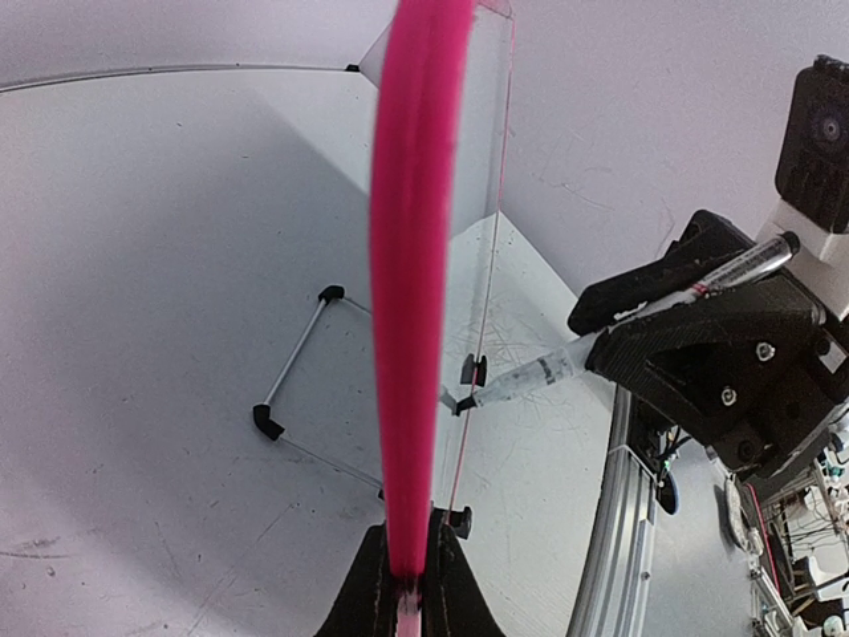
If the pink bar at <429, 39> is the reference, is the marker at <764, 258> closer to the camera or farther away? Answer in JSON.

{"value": "farther"}

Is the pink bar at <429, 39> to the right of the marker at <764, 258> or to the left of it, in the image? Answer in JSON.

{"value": "left"}

